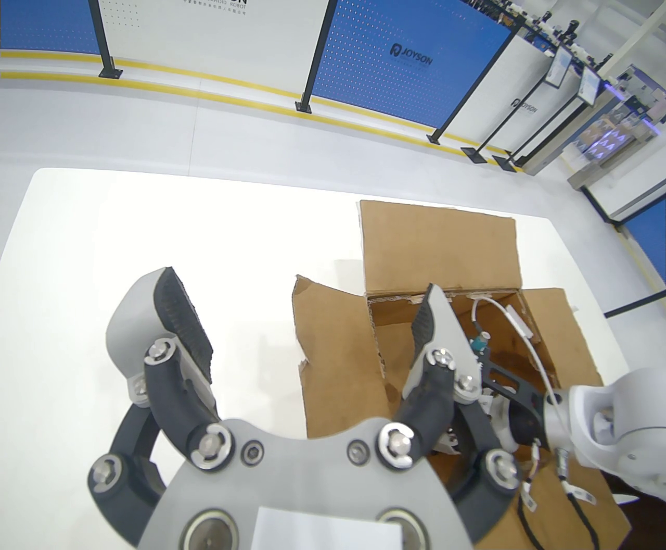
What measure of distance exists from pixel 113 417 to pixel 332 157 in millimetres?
2054

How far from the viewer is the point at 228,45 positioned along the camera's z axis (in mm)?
1702

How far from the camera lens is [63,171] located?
40.9 centimetres

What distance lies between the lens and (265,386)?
371 mm

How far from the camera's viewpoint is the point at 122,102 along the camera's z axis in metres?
1.563

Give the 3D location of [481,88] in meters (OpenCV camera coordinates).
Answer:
(1.577, -1.786, 2.215)

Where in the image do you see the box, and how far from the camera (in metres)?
(439, 251), 0.349 metres

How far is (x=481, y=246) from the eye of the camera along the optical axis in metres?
0.376

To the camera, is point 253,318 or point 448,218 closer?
point 448,218

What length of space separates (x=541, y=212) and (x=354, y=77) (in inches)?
101.34

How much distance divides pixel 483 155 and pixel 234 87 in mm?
2803

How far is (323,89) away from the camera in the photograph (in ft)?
6.848

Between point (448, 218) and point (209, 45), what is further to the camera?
point (209, 45)

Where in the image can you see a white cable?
[512, 322]

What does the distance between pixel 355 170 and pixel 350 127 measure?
561 mm

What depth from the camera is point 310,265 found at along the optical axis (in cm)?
48.7

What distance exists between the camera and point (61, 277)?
34.4cm

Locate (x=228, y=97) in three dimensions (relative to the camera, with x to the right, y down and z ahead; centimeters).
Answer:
(-67.6, -140.6, 188.5)

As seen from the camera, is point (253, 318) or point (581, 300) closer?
point (253, 318)
